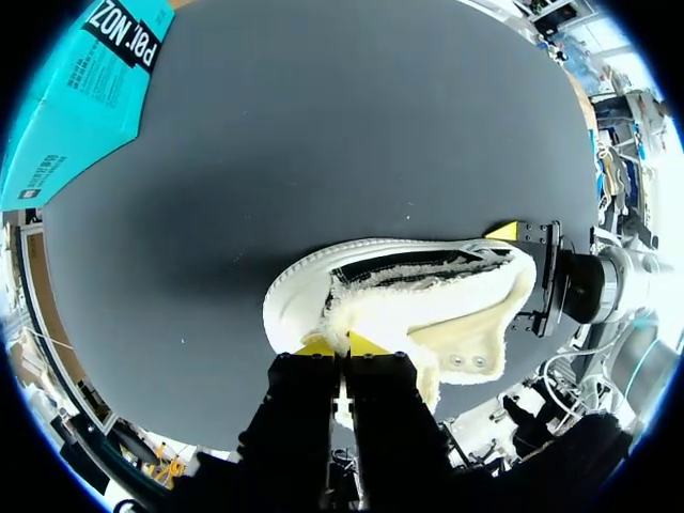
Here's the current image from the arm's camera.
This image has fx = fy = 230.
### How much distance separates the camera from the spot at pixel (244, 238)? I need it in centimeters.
17.5 centimeters

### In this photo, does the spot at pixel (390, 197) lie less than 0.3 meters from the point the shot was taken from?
yes

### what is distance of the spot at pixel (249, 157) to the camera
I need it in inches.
6.5 inches

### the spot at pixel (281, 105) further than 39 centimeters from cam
no

